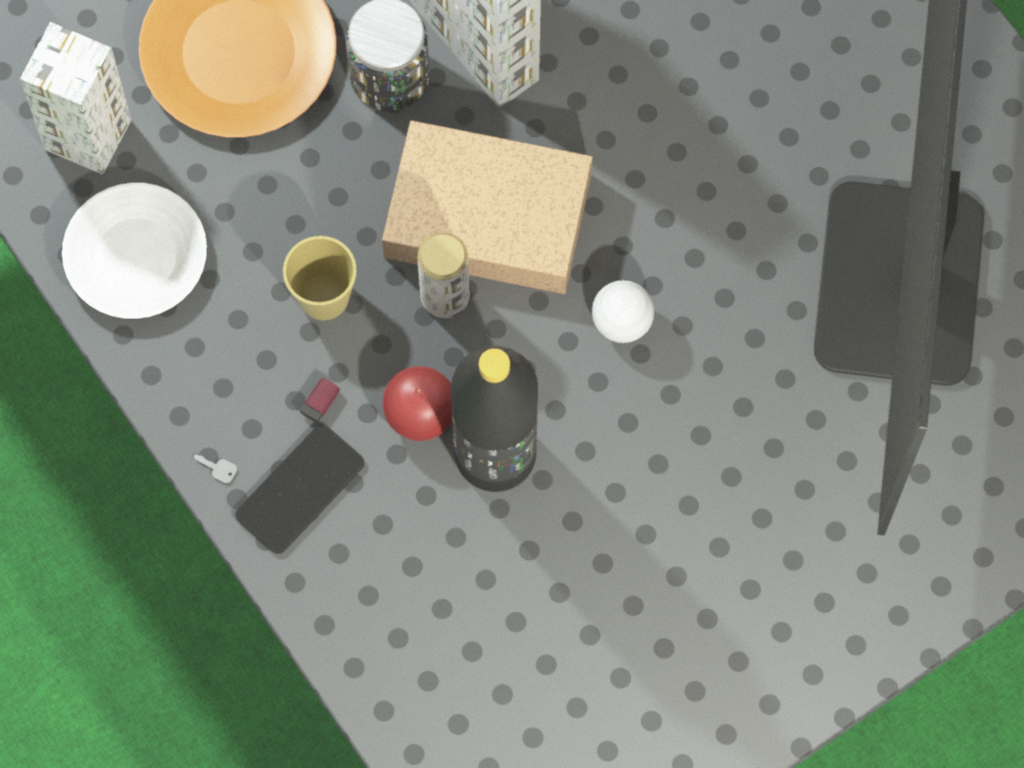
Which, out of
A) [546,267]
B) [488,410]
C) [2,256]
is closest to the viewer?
[488,410]

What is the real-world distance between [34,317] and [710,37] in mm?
1056

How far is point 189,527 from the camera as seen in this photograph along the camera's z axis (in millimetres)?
4348

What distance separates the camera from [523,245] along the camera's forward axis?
12.214 ft

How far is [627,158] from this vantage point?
12.514ft

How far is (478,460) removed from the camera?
11.801 ft

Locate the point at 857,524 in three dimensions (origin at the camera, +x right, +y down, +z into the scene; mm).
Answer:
(368, 150, 3688)

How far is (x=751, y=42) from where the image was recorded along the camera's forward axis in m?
3.86

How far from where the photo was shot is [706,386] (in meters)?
3.73

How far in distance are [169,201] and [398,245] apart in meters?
0.26

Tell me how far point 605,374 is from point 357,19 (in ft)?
1.53

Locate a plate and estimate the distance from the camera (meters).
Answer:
(134,250), 3.777 meters

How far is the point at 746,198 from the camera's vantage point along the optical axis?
380.0 cm

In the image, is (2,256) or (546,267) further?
(2,256)

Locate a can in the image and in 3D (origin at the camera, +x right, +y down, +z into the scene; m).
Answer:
(443,275), at (-0.072, -0.114, 3.631)

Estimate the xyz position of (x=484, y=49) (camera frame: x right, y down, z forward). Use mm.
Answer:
(-30, -360, 3725)

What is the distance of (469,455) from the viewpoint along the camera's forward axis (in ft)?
11.80

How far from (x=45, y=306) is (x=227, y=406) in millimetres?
777

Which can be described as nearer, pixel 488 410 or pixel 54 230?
pixel 488 410
